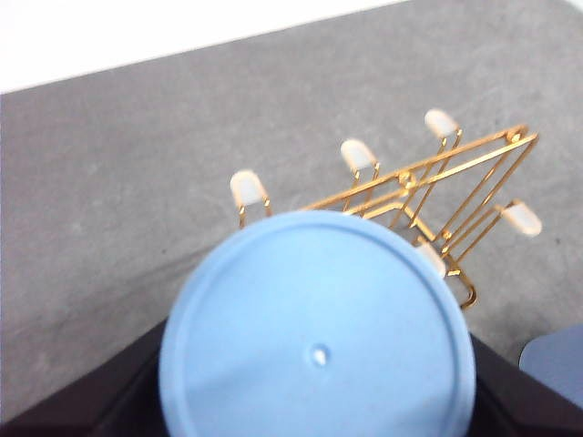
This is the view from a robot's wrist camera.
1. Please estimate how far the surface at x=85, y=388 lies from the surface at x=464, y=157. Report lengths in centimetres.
roughly 50.6 centimetres
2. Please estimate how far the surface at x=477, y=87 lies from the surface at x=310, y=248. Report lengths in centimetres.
roughly 58.8 centimetres
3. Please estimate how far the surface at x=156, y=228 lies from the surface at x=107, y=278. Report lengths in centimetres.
roughly 6.3 centimetres
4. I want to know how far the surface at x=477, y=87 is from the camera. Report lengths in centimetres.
Somewhere near 58.4 centimetres.
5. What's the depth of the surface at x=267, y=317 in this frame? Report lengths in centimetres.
Depth: 7.8 centimetres.
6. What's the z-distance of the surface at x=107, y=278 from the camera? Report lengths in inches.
Estimated at 14.9 inches.
